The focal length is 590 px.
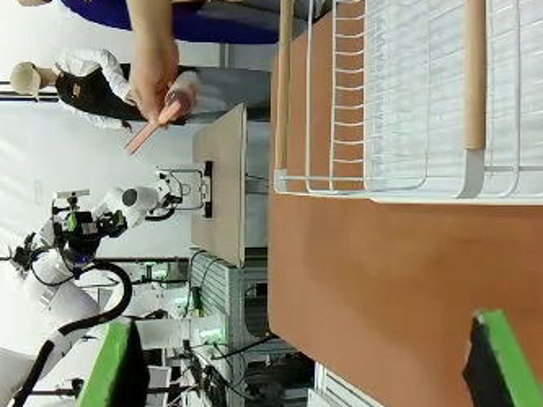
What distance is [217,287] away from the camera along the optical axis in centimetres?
236.2

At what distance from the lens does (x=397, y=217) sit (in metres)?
0.731

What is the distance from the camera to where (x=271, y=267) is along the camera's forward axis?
1.269m

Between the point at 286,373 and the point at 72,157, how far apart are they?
1.695 m

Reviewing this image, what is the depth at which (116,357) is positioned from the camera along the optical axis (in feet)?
0.421

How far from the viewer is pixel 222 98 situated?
286.5 centimetres

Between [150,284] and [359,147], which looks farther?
[150,284]

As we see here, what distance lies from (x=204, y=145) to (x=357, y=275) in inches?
77.67

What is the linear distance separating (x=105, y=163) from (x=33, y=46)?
31.75 inches

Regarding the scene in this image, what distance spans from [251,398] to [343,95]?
172.8 centimetres

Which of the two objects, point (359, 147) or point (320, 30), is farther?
point (320, 30)

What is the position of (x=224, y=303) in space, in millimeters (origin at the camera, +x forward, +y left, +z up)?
(2219, 182, -380)

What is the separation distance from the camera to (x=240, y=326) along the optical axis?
213.8 cm

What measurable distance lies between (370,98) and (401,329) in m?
0.317

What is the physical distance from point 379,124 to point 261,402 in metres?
1.857

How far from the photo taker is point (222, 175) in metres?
2.333

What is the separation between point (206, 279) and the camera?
2.550 m

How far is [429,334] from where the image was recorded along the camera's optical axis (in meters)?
0.650

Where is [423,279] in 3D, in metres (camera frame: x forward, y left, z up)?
(0.667, -0.175, -0.089)

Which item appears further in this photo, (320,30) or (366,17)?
(320,30)

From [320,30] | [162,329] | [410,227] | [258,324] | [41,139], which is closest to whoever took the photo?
[410,227]

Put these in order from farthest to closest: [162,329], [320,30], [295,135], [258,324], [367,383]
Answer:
[162,329], [258,324], [295,135], [320,30], [367,383]

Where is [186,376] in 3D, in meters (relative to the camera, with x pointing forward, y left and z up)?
(2.672, 0.403, -0.812)
